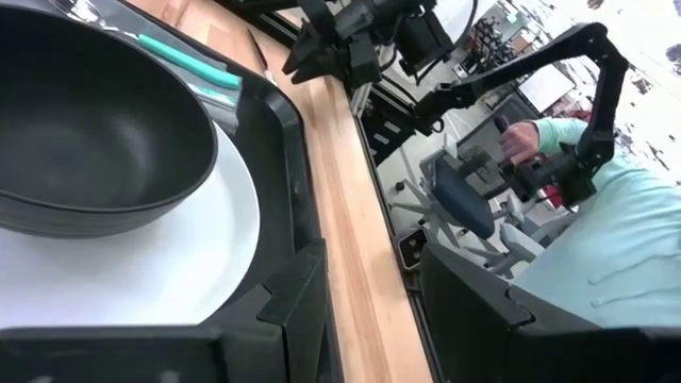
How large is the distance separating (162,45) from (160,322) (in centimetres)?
31.1

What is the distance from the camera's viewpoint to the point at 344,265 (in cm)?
38.5

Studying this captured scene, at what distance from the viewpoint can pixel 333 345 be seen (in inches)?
11.28

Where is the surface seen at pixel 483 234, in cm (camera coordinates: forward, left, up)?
(213.6, -87.0, -24.5)

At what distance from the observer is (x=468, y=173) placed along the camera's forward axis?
2347 millimetres

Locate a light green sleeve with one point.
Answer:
(562,131)

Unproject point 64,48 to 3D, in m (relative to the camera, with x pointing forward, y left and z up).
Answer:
(0.222, 0.181, 0.095)

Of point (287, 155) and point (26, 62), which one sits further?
point (287, 155)

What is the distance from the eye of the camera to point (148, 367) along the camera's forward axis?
3.6cm

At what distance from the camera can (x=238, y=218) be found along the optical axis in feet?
1.00

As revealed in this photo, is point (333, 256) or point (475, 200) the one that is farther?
point (475, 200)

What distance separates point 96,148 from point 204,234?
0.10 m

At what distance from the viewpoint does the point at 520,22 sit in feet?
17.77

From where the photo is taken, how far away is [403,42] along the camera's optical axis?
1.569ft

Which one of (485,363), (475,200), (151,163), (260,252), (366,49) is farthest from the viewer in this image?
(475,200)

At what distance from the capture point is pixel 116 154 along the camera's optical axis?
0.26m

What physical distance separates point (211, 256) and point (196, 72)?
0.24 metres

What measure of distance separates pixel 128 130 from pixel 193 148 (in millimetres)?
56
